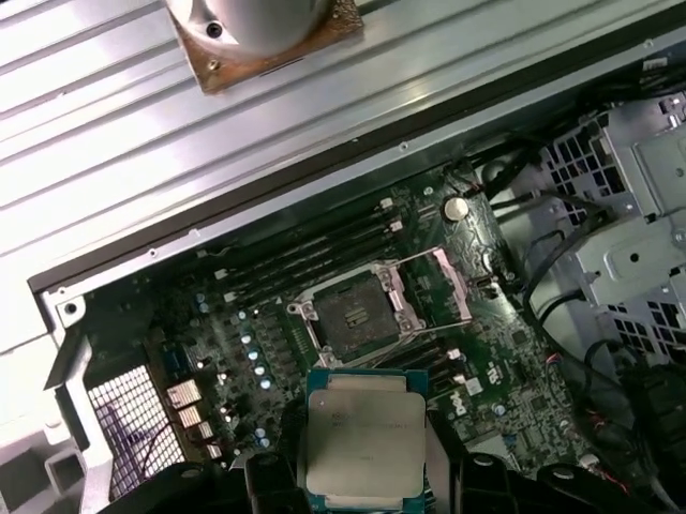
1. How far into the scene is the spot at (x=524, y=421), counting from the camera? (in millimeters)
It's about 361 mm away.
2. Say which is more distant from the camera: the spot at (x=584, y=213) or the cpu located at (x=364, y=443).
The farther one is the spot at (x=584, y=213).
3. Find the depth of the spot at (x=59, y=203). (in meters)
Approximately 0.384 m.
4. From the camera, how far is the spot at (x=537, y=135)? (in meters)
It's roughly 0.359 m from the lens.
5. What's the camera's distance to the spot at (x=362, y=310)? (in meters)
Estimated at 0.360 m.
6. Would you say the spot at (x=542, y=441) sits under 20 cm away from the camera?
No.
